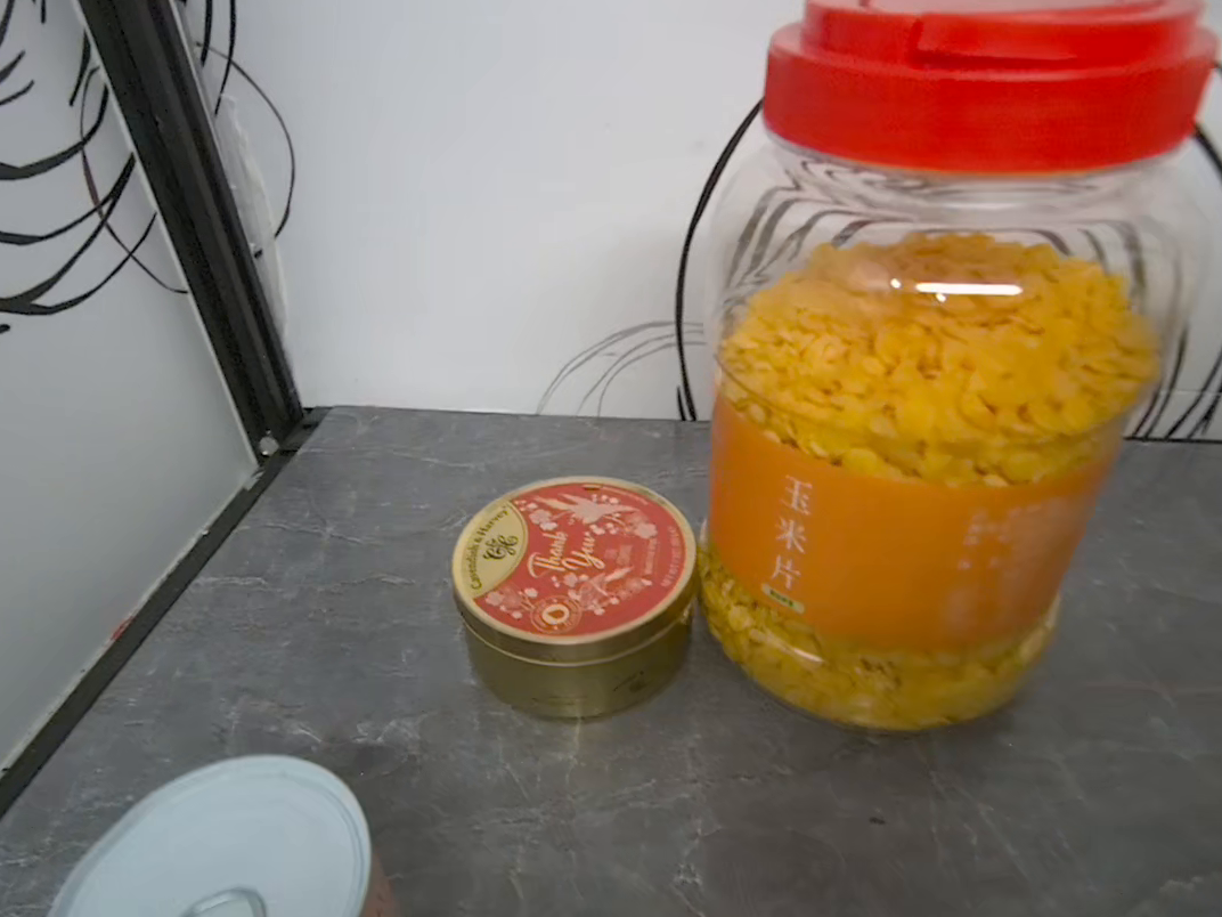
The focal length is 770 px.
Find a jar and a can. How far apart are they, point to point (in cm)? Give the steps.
Jar: at (958, 240), depth ≈ 18.9 cm
Can: at (578, 553), depth ≈ 30.3 cm
Offset in the image plane ≈ 12.0 cm
Depth offset = 30.3 - 18.9 = 11.4 cm
Total distance = √(offset in the image plane² + depth offset²) = √(12.0² + 11.4²) = 16.6 cm
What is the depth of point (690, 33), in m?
0.380
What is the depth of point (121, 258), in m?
0.404
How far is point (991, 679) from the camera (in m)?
0.259
